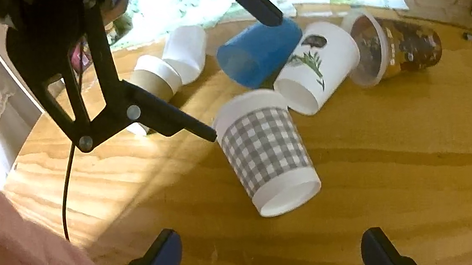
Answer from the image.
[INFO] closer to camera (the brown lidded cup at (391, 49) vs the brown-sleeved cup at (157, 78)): brown lidded cup
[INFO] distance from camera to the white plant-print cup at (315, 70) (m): 0.23
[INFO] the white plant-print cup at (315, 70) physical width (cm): 6
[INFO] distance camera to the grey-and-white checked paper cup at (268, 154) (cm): 18
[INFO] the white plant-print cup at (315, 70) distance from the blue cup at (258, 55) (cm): 7
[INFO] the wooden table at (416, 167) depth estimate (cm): 22
